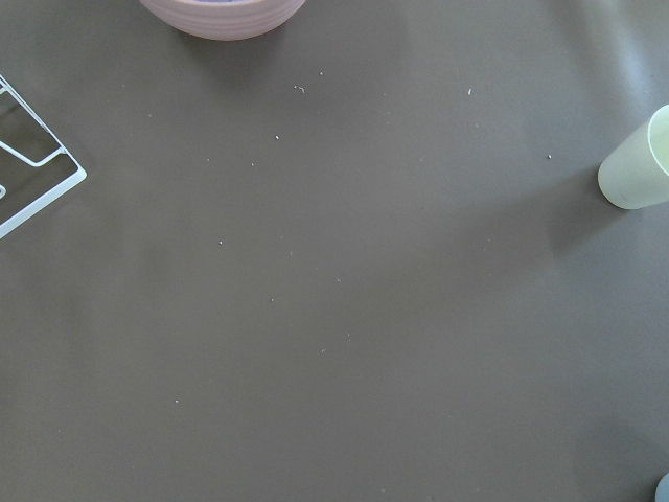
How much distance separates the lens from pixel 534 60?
1.624 ft

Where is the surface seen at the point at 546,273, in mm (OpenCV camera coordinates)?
(192, 18, 441)

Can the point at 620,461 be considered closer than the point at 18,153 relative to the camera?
No

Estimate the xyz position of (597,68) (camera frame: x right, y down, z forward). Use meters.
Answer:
(0.272, -0.192, 0.502)

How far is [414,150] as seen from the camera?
45.6 cm

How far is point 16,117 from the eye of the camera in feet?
1.380

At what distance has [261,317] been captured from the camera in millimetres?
405

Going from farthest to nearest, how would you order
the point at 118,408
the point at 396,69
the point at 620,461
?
the point at 396,69 → the point at 620,461 → the point at 118,408

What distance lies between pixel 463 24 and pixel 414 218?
0.714 feet

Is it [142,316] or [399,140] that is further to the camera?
[399,140]

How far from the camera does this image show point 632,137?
1.367ft

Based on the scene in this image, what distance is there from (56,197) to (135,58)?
0.482 ft

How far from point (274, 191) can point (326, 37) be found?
0.554 feet

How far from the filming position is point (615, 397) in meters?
0.421

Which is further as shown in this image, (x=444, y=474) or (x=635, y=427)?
(x=635, y=427)

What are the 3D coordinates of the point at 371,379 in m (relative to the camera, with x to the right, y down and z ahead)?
(0.030, 0.104, 0.402)

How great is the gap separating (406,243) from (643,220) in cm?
23.6

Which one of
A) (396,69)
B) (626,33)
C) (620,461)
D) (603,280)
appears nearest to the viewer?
(620,461)

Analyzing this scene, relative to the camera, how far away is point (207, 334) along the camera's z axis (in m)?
0.397

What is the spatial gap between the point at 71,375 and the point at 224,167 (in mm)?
209

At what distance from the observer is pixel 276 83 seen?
457 millimetres

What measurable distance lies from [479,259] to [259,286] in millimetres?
196

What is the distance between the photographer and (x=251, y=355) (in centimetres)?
39.6
